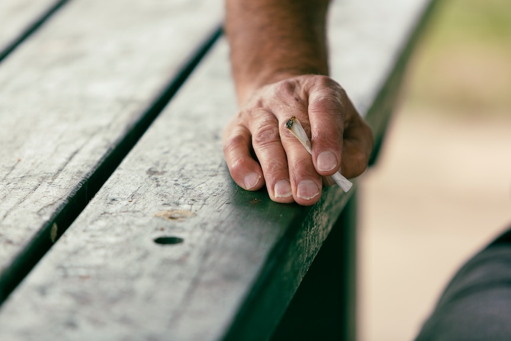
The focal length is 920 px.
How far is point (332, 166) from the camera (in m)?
0.544
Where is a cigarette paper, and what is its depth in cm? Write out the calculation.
Location: (306, 144)
Opposite edges: (287, 120), (349, 190)
Span in the image = sqrt((349 - 287)^2 + (190 - 120)^2) = 94 px
Physical span: about 5.6 cm
Distance = focal length * physical span / span in the image = 920 * 5.6 / 94 = 54.8 cm
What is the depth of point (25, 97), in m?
0.689
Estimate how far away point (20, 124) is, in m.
0.644
